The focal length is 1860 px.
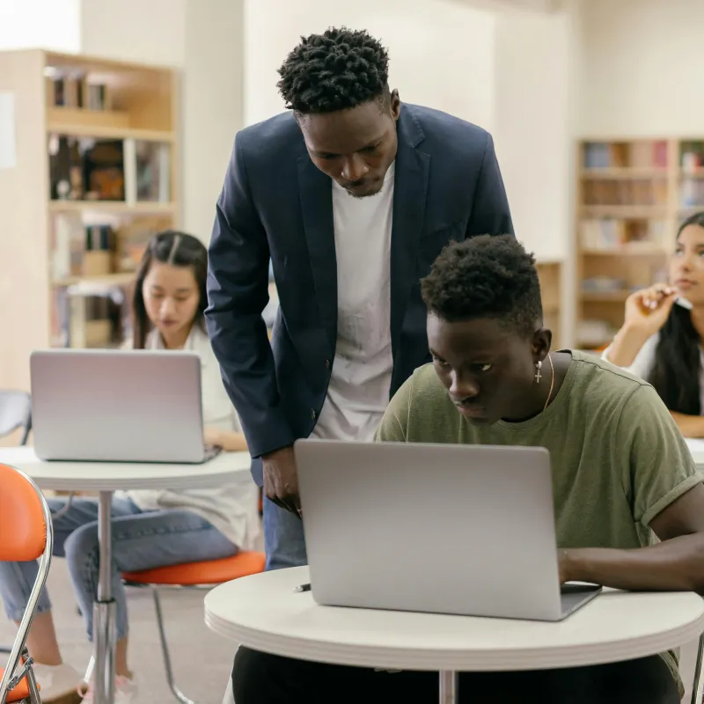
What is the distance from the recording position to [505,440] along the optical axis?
262cm

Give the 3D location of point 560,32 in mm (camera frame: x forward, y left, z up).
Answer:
(14175, -1589, 2442)

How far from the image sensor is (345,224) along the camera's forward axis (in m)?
3.38

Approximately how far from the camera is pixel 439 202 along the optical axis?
3318 mm

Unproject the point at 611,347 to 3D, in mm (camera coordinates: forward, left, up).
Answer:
(5510, -769, 14)

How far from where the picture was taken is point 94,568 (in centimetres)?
451

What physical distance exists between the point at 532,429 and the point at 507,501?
0.55 meters

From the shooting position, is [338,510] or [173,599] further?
[173,599]

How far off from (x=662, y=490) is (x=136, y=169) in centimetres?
607

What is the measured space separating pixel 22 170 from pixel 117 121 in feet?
3.18

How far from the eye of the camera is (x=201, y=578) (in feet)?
14.3

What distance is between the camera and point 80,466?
4.06 metres

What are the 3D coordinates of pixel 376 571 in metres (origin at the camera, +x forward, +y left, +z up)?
(2.22, -0.03, -0.26)

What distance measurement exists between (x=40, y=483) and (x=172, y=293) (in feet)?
3.94

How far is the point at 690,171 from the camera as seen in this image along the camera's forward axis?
48.0 ft

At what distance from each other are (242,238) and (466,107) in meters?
11.3

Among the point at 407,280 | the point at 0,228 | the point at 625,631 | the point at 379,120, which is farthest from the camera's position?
the point at 0,228

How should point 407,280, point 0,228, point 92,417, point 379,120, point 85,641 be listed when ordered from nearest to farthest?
point 379,120
point 407,280
point 92,417
point 85,641
point 0,228

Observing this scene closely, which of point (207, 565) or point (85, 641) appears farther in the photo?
point (85, 641)

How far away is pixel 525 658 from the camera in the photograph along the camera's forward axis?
199 centimetres

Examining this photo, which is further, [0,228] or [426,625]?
[0,228]

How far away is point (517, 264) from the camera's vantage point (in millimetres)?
2506

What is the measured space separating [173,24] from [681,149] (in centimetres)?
718
